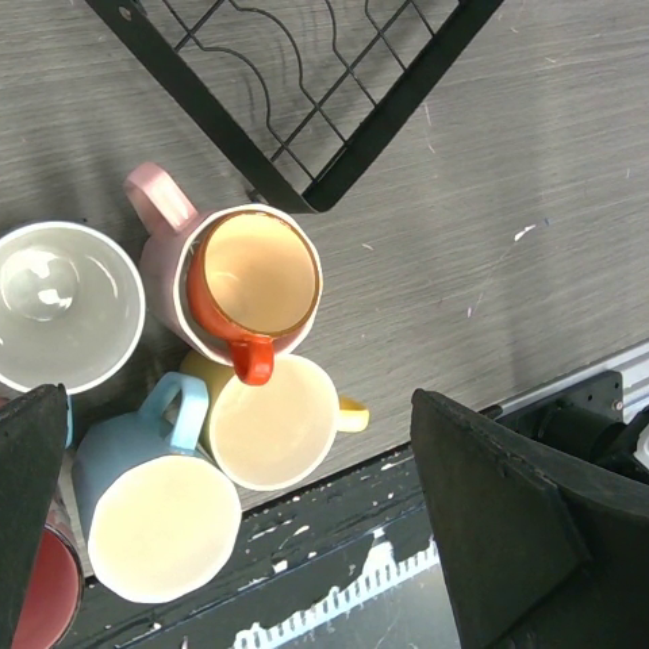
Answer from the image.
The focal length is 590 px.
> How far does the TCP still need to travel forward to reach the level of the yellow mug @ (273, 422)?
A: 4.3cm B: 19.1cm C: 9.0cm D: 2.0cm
C
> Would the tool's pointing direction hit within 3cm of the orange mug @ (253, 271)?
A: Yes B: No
B
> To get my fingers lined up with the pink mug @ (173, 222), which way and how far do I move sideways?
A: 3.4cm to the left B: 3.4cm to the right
A
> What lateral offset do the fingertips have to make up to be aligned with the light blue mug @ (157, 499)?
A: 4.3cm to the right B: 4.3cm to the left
B
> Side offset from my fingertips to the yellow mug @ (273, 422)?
1.8cm to the right
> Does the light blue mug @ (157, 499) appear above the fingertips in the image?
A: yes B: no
B
